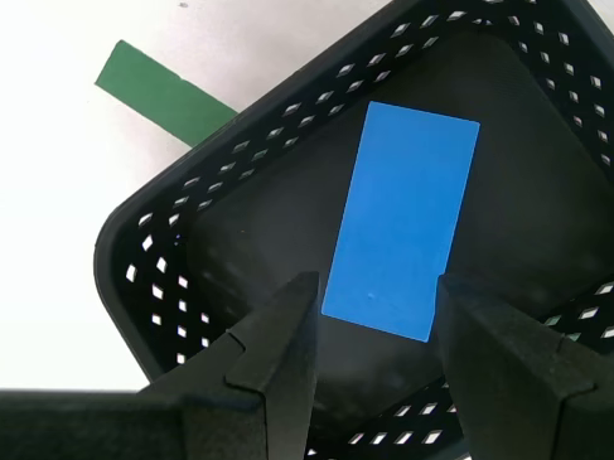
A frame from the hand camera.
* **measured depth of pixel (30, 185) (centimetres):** 23.4
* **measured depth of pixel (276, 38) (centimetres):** 20.9
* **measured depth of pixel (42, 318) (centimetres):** 23.5
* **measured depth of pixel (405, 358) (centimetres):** 20.1
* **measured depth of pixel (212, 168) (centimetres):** 17.5
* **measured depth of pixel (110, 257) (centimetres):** 16.9
